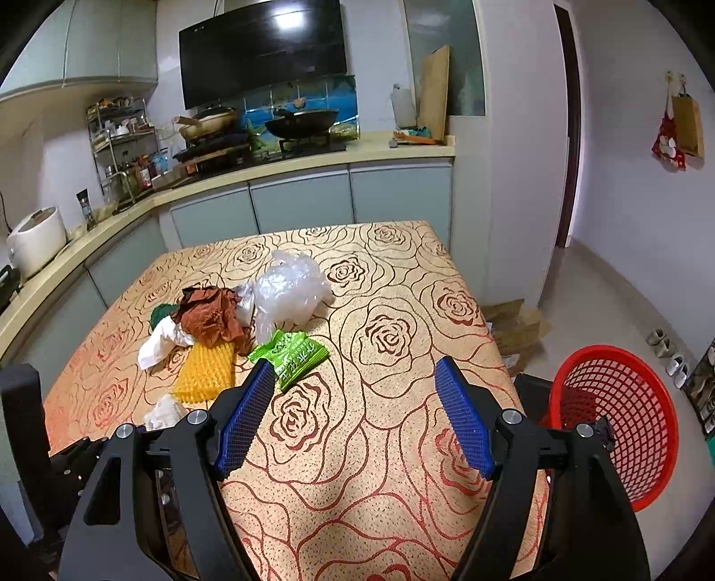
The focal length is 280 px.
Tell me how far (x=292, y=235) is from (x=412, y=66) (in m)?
1.26

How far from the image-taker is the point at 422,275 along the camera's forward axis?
1.229 feet

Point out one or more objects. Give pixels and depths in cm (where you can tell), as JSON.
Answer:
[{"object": "black range hood", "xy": [262, 50]}, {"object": "wok", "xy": [302, 122], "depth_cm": 89.8}, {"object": "spice rack", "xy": [123, 148]}, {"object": "rice cooker", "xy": [37, 242]}]

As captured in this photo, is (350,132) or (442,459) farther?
(350,132)

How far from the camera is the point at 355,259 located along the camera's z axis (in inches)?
16.89

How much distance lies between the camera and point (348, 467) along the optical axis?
0.578 feet

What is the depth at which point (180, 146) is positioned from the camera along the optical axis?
1.15 metres

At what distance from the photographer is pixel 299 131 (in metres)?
0.96

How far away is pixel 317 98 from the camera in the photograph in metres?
1.15

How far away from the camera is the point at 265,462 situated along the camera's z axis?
0.18m

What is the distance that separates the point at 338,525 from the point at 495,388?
0.570 ft

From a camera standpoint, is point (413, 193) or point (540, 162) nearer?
point (540, 162)

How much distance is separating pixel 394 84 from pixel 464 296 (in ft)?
4.46

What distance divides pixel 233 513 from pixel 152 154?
1685 millimetres

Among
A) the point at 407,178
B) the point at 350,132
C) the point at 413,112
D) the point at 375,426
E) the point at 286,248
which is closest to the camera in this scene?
the point at 375,426

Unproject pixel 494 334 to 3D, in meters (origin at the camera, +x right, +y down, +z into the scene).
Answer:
(0.489, 0.144, 0.870)

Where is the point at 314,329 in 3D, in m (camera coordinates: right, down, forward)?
(-0.046, 0.040, 0.309)

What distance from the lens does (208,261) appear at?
496 millimetres
